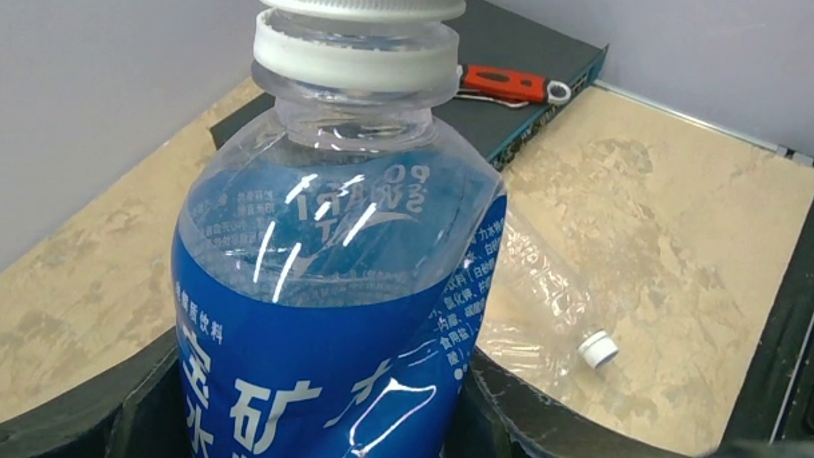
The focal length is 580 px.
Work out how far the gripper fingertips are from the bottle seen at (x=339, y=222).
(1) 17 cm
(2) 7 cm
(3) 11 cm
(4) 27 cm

(2) 7 cm

